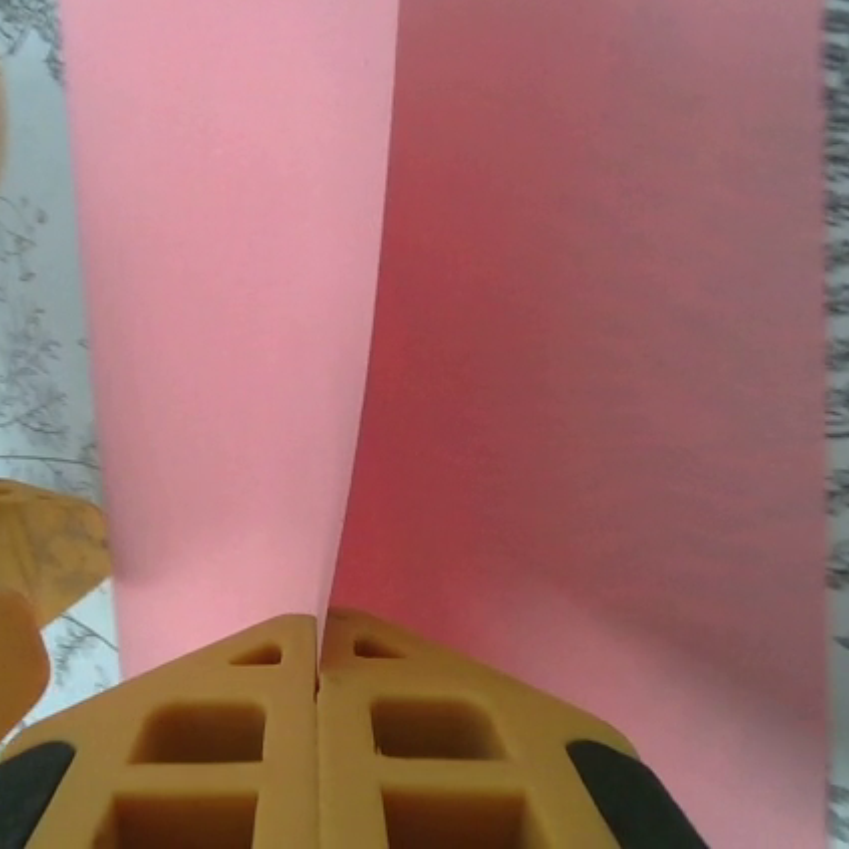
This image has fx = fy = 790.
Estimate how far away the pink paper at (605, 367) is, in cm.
10.4
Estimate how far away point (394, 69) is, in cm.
11.0
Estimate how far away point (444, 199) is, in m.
0.11
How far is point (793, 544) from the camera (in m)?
0.08
